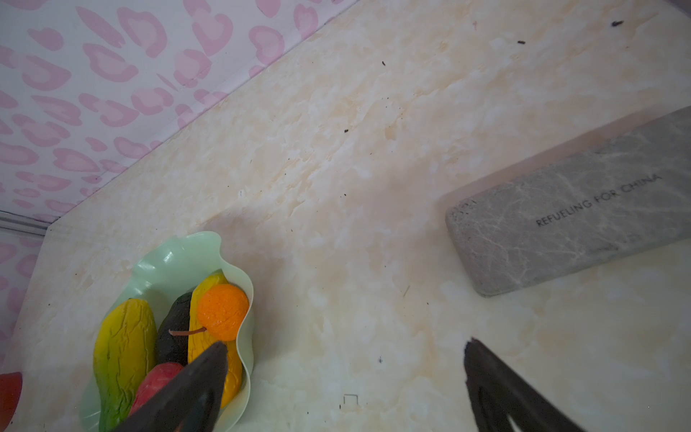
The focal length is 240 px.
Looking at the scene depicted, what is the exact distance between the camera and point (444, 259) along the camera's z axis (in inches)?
8.28

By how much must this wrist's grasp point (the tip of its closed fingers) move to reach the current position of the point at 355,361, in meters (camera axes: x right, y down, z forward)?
(0.011, 0.070, 0.120)

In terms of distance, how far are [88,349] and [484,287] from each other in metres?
0.573

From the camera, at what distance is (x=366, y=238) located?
0.246 m

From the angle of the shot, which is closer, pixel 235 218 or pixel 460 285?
pixel 460 285

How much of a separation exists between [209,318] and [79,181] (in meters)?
0.640

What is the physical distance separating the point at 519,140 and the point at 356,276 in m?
0.187

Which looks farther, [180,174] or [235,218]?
[180,174]

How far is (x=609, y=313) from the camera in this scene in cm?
15.9

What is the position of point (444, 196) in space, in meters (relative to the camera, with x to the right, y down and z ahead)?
(0.095, -0.017, 0.227)

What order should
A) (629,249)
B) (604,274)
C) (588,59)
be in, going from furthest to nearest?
(588,59)
(604,274)
(629,249)

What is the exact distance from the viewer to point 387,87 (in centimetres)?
29.6

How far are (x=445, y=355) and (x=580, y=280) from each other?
0.107 metres

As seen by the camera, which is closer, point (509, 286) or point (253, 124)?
point (509, 286)

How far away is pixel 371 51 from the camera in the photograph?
32.8 centimetres

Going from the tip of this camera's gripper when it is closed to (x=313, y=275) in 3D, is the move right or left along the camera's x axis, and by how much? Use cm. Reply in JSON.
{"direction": "left", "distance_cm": 3.1}

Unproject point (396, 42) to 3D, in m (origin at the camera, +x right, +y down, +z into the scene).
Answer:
(0.068, -0.211, 0.314)

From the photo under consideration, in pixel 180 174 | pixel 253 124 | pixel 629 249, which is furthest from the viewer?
pixel 180 174

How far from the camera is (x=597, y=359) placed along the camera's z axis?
15.5 centimetres

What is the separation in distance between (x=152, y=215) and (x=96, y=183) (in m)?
0.313

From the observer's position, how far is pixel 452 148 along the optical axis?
238 millimetres

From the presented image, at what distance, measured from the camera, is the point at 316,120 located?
0.331 m

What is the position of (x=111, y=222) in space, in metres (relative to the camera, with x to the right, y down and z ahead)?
(-0.466, 0.012, 0.486)

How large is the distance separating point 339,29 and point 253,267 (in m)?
0.351

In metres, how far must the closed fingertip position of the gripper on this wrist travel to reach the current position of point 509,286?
0.127

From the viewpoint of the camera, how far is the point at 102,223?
50.1 centimetres

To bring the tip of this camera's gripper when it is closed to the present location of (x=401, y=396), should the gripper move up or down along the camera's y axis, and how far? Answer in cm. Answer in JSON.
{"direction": "down", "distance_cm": 8.4}
